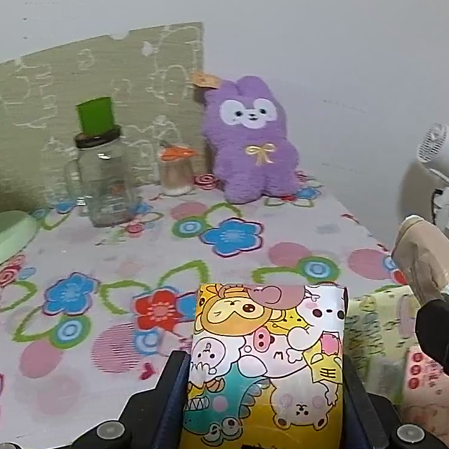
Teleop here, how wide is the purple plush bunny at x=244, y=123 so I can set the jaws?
11 cm
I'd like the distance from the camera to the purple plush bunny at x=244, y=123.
53 cm
